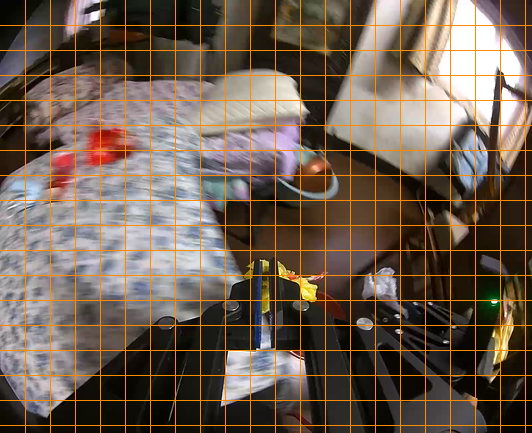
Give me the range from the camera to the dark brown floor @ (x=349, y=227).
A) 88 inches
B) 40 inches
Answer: B) 40 inches
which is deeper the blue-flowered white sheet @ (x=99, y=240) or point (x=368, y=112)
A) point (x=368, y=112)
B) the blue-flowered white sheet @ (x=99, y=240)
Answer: A) point (x=368, y=112)
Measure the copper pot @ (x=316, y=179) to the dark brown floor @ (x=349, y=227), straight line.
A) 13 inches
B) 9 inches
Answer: A) 13 inches
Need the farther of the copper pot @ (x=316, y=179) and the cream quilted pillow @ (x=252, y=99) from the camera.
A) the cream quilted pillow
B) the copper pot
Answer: B) the copper pot
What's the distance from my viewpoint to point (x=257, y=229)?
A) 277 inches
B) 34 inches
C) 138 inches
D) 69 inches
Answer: B) 34 inches
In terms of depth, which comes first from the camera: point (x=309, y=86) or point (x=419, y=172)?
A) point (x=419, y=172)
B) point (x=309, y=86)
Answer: B) point (x=309, y=86)
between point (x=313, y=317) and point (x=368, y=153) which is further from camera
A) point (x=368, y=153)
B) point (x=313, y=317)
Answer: A) point (x=368, y=153)
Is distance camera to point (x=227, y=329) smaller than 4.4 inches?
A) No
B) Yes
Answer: B) Yes
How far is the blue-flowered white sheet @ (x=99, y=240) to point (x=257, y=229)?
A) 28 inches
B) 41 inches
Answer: A) 28 inches
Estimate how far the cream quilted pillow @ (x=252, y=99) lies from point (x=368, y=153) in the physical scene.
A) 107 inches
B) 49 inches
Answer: B) 49 inches
